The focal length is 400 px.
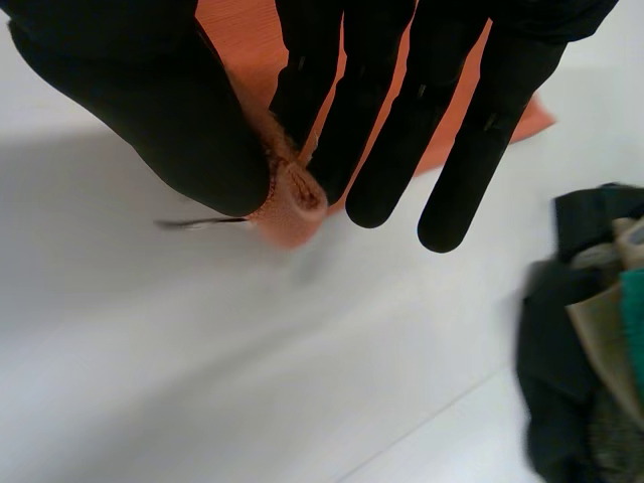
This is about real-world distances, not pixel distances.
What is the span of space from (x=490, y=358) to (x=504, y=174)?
0.488 feet

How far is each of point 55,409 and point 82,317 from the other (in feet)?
0.145

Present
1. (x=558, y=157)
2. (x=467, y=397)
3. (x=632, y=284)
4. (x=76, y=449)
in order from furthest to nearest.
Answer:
(x=558, y=157)
(x=467, y=397)
(x=632, y=284)
(x=76, y=449)

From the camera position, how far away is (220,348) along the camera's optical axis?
0.221 meters

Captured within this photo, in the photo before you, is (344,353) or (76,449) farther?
(344,353)

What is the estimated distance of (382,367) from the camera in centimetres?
26.2

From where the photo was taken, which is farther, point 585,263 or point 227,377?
point 585,263

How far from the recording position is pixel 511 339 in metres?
0.313

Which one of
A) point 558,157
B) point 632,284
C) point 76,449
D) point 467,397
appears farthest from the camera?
point 558,157

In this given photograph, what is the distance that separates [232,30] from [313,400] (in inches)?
8.90

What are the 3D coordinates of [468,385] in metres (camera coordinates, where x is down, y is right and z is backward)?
(0.110, 0.111, -0.292)

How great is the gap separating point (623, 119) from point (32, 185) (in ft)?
1.752

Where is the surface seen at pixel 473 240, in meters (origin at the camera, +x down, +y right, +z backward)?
(0.002, 0.120, -0.307)

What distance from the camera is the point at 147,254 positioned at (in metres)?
0.210

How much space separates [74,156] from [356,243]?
0.168m

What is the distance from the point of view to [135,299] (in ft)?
0.676

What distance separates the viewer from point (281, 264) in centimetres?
24.0

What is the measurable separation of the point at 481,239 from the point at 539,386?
0.392ft

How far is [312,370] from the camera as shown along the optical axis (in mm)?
241

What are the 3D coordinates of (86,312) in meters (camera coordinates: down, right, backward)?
(0.037, -0.116, -0.197)

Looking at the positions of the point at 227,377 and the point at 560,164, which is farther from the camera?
the point at 560,164

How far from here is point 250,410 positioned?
225 mm

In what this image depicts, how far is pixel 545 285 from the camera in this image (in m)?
0.297
